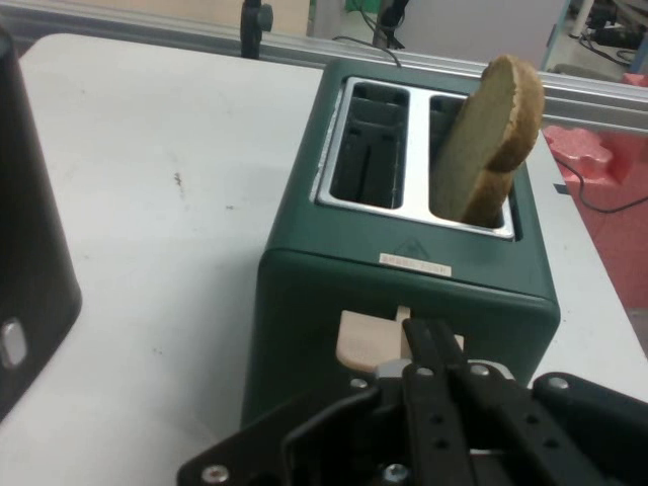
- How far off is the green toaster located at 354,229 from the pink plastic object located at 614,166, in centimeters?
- Somewhere around 101.7 cm.
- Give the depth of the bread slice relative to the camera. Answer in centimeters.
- I'd estimate 29.4 cm.
